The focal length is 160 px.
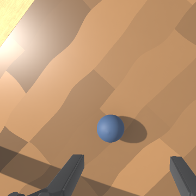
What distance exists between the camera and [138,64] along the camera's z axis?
0.834 feet

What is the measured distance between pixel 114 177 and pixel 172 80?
0.193m

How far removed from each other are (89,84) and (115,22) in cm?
10.6

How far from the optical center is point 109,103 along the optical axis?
0.274m

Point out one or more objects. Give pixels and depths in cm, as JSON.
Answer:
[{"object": "ball", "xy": [110, 128], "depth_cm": 23.5}]

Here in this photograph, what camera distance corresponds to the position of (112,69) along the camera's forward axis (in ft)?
0.871

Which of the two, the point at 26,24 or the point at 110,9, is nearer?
the point at 110,9

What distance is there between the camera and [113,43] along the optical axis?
0.853 ft

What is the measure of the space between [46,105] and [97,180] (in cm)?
15.8

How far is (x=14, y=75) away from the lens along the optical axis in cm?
30.8

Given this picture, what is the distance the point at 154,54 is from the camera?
24.6 centimetres

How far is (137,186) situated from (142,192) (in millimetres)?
13

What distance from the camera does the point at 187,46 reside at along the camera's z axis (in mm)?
233

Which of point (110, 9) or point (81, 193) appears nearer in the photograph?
point (110, 9)

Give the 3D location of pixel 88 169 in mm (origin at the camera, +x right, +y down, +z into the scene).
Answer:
(-15, 126, 297)

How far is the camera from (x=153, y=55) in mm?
247

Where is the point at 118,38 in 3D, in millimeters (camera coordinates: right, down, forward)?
(33, -93, 257)
